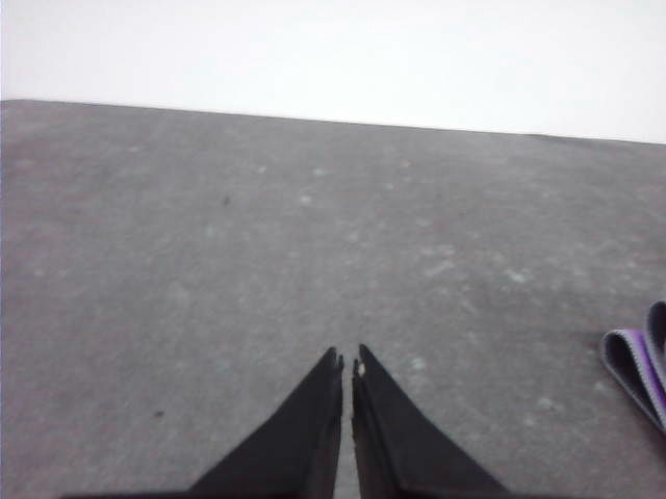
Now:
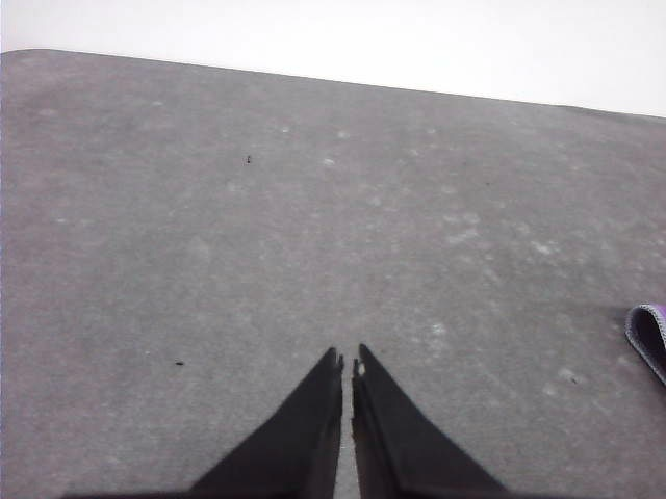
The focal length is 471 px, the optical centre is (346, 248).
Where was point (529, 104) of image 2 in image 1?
[498, 134]
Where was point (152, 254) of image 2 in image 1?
[130, 302]
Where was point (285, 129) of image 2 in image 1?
[262, 169]
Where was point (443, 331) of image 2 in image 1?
[423, 365]
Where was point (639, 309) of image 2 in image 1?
[612, 334]
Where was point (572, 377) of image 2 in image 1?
[551, 406]
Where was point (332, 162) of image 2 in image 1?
[309, 200]
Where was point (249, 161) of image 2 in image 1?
[226, 203]
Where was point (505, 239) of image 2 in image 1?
[480, 269]
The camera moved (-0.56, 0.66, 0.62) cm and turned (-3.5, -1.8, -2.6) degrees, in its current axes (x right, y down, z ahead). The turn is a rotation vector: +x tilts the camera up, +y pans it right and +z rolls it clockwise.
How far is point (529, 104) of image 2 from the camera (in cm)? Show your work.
Match in image 1: (498, 134)
Lens distortion: small
Corrected for the turn = (498, 134) rotated by (3.5, 1.8, 2.6) degrees = (523, 109)
Disparity in x = 523 − 529 = -6 px, too small to triangulate
Depth ≈ 72.5 cm
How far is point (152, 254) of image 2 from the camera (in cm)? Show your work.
Match in image 1: (130, 302)
Lens distortion: small
Corrected for the turn = (130, 302) rotated by (3.5, 1.8, 2.6) degrees = (147, 263)
Disparity in y = 263 − 254 = 9 px, too small to triangulate
Depth ≈ 32.2 cm
